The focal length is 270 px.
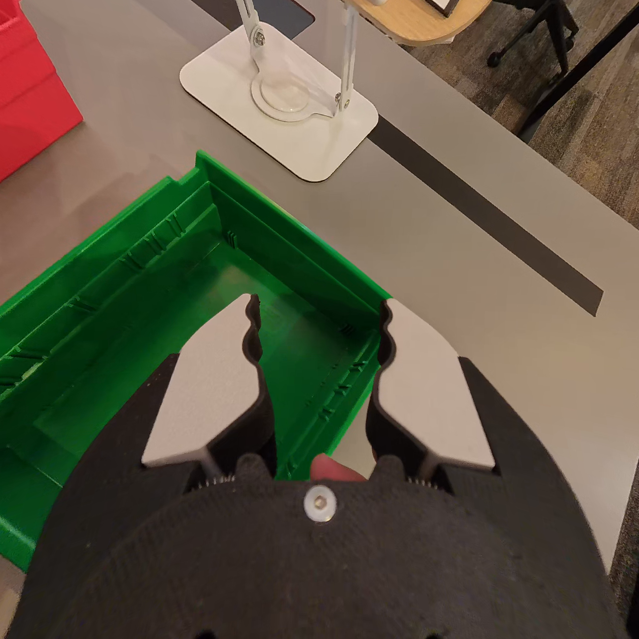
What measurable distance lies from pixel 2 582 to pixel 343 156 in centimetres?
51.8

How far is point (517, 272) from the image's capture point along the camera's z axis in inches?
14.23

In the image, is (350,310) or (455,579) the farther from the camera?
(350,310)

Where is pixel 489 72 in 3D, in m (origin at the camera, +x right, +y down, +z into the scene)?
(0.950, -1.380, 1.499)

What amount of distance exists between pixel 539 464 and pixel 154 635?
0.251 feet

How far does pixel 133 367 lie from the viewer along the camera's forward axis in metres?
0.25

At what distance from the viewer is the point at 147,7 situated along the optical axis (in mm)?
349

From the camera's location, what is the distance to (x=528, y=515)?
0.05 meters

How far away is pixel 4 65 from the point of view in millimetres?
219

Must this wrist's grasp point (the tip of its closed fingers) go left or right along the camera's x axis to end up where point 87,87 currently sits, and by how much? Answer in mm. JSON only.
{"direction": "left", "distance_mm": 268}

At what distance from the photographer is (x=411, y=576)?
0.04m

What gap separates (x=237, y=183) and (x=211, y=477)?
0.683 ft

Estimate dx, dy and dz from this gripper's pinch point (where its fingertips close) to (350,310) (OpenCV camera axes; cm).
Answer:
(2.9, 0.1, 11.4)

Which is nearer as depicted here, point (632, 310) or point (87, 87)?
point (87, 87)

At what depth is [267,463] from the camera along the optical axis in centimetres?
24.8

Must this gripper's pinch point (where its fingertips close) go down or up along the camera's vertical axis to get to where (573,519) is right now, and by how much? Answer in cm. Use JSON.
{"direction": "down", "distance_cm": 4.9}

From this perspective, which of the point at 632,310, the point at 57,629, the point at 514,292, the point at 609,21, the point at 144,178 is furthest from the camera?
the point at 609,21

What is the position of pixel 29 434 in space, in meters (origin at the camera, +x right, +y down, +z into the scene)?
(-0.246, 0.098, 0.228)

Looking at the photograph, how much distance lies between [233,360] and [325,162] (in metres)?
0.34

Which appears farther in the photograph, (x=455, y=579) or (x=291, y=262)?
(x=291, y=262)

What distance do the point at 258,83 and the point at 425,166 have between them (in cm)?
24.6

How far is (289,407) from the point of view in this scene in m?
0.27

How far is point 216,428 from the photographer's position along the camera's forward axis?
6.6cm

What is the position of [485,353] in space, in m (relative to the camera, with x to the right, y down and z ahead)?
(0.201, 0.041, 0.326)

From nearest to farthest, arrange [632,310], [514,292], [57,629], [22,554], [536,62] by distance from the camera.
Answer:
[57,629] → [22,554] → [514,292] → [632,310] → [536,62]

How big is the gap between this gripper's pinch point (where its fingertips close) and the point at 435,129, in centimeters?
40.4
